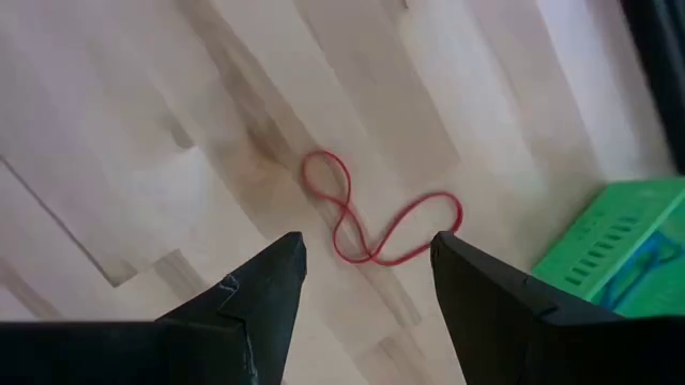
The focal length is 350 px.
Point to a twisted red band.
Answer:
(371, 256)

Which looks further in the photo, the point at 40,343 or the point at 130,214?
the point at 130,214

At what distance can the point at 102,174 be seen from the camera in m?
0.190

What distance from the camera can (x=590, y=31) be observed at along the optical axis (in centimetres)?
22.1

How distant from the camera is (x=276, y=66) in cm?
19.5

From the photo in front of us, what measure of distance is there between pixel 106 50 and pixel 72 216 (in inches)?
3.63

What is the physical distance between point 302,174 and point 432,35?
113 millimetres

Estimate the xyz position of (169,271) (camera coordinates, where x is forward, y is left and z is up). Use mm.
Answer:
(205, 101, -47)

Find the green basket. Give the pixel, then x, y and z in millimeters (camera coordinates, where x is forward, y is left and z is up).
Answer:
(621, 251), at (195, -159, -34)

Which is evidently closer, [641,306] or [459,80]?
[459,80]

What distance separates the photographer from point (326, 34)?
0.196 metres

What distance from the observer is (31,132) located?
0.594 ft

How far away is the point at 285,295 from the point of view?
82 mm

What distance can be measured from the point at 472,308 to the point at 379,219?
14.0 cm

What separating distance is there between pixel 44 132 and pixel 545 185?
0.302m

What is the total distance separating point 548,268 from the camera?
23.1 centimetres

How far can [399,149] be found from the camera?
215 mm

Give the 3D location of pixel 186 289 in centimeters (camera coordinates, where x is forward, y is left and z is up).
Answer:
(20.9, 9.3, -5.9)

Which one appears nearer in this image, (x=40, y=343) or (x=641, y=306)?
(x=40, y=343)
